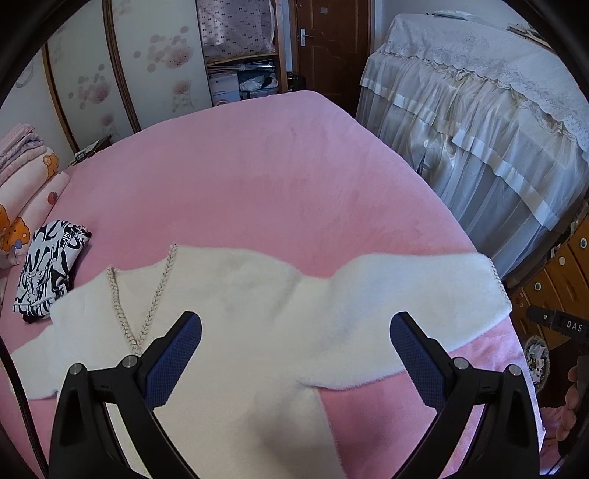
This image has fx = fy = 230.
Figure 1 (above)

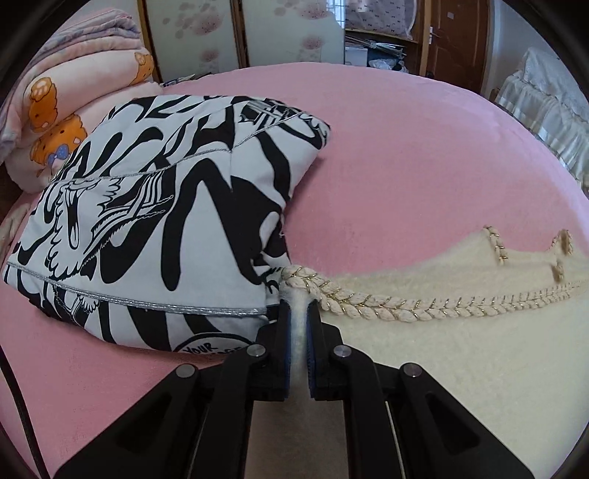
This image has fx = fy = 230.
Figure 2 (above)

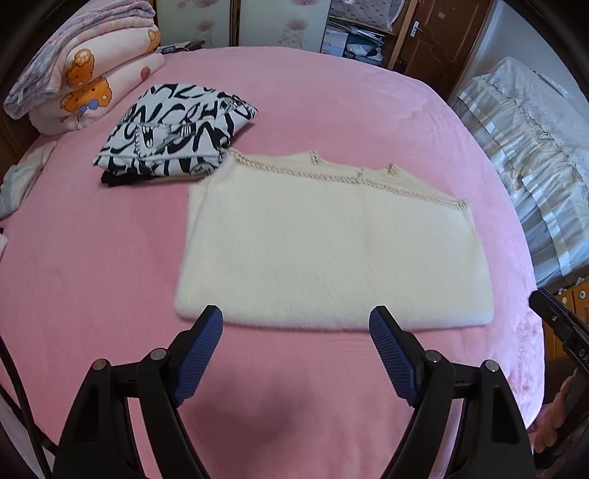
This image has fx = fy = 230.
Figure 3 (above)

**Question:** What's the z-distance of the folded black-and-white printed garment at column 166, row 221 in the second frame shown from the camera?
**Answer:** 4.1 inches

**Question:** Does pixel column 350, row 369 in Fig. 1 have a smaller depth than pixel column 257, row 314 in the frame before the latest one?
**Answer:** no

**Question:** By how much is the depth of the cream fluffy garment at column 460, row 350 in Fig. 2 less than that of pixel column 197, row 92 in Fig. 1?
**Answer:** 50.3 inches

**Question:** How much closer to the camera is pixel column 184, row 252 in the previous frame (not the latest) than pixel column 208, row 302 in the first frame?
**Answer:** 8.9 inches

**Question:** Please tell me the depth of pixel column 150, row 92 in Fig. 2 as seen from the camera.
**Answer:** 23.7 inches

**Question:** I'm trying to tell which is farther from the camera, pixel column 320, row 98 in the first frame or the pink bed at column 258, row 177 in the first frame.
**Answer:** pixel column 320, row 98 in the first frame

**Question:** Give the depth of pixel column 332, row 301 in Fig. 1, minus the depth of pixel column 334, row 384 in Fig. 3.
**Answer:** 2.0 inches

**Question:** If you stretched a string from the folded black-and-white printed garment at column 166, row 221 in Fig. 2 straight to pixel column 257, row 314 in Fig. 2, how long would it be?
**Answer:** 2.6 inches

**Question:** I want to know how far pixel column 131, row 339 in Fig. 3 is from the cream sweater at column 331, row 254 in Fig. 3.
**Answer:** 13.0 inches

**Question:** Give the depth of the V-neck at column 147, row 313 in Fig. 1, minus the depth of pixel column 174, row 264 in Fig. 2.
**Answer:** 8.7 inches

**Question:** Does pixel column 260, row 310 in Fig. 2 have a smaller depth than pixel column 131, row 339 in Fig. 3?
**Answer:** yes

